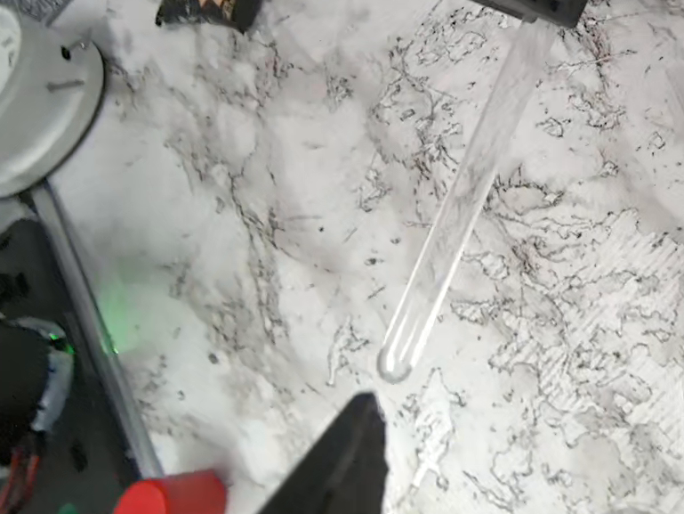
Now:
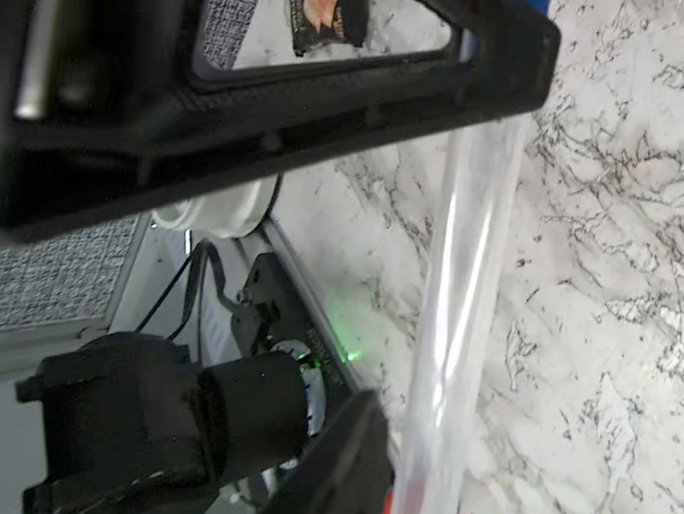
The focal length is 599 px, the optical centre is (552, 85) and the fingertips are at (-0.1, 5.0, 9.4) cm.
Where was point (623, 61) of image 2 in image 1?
[512, 106]
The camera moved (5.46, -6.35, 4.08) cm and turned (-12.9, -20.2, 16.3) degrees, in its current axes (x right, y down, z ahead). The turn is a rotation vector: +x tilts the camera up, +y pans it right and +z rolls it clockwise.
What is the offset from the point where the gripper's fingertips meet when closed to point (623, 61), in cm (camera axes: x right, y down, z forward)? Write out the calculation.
Match in image 1: (512, 106)
Lens distortion: small
Without the rotation = (512, 106) rotated by (12.9, 20.2, -16.3) degrees = (715, -52)
Shift in y = -52 - 61 = -113 px
Pixels from centre = -52 - 85 = -137 px
Depth = (focal length * move down - pixels from centre * move ahead) / shift = (599 * (-6.35) - (-137) * 4.08) / (-113) = (-3803.65 - (-558.96)) / (-113) = -3244.69 / (-113) = 28.7 cm
Right of the camera = (x - centre x) * depth / focal length = (623 - 552) * 28.7 / 599 = 3.4 cm
Down from the camera = (y - centre y) * depth / focal length = (61 - 85) * 28.7 / 599 = -1.1 cm
From the fingertips = (right, down, depth) - fingertips = (3.4, -1.1, 28.7) - (-0.1, 5.0, 9.4) = (3.5, -6.1, 19.3) cm
If I closed now, would that point be between the fingertips? no
